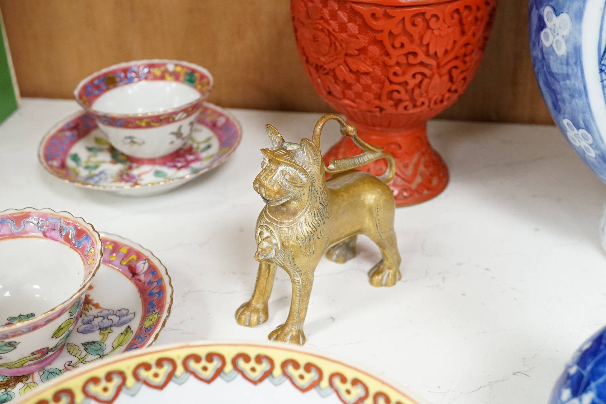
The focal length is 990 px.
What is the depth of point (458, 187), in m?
0.624
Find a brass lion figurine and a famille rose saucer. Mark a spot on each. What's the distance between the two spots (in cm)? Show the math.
Brass lion figurine: at (317, 221), depth ≈ 49.9 cm
Famille rose saucer: at (127, 173), depth ≈ 63.5 cm
Offset across the image ≈ 12.3 cm
Depth offset = 63.5 - 49.9 = 13.6 cm
Straight-line distance = √(offset across the image² + depth offset²) = √(12.3² + 13.6²) = 18.3 cm
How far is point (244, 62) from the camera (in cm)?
69.3
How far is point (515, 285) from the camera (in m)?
0.546
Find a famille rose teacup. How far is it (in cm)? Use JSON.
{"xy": [145, 104], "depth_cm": 66.6}
